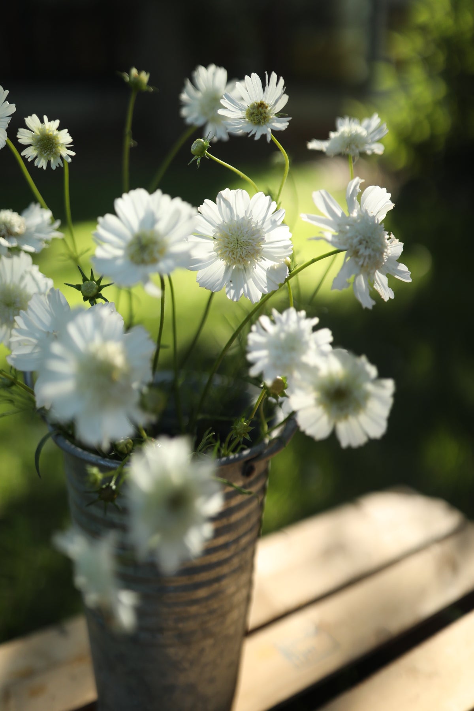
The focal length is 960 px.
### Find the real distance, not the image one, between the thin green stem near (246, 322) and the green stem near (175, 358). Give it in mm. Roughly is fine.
~67 mm

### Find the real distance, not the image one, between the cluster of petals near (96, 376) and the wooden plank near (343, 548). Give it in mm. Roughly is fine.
~492 mm

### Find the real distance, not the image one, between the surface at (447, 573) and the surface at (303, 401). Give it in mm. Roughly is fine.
~436 mm

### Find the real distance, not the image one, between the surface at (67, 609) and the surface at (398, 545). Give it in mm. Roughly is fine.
~313 mm

